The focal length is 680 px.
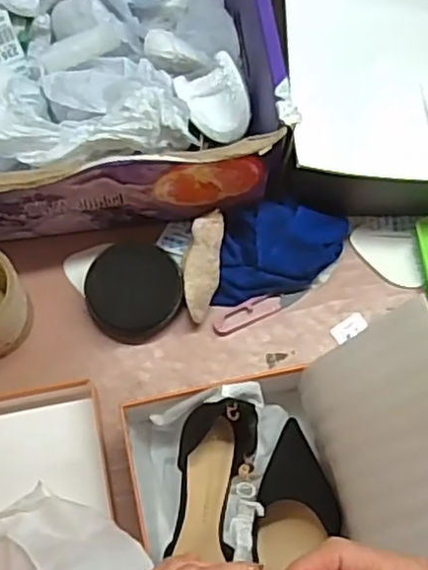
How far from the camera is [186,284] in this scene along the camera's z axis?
0.644m

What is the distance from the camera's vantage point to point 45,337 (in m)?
0.660

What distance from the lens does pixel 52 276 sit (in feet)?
2.224

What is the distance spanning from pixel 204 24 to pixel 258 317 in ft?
1.087

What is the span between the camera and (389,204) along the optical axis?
27.55 inches

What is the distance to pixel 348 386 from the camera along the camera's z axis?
51.6 cm

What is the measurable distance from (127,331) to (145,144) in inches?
7.07

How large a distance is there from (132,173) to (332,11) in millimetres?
295

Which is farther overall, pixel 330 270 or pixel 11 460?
pixel 330 270

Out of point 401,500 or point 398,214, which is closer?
point 401,500

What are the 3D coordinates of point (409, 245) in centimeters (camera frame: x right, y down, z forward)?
(19.9, -4.0, 70.0)

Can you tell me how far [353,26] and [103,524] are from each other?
0.546m

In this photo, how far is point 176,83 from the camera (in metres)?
0.683

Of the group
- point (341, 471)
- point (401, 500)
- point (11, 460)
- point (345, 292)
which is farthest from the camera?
point (345, 292)

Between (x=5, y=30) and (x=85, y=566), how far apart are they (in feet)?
1.789

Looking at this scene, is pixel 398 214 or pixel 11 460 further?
pixel 398 214

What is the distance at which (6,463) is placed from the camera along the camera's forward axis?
0.603 meters

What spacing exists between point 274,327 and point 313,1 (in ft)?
1.124

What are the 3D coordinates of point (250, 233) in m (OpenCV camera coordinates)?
(0.036, -0.050, 0.671)

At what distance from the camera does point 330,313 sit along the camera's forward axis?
67.9cm

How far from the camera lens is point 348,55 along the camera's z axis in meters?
0.720

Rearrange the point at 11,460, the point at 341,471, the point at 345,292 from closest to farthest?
the point at 341,471
the point at 11,460
the point at 345,292

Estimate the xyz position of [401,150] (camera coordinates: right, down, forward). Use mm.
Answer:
(190, -135, 700)
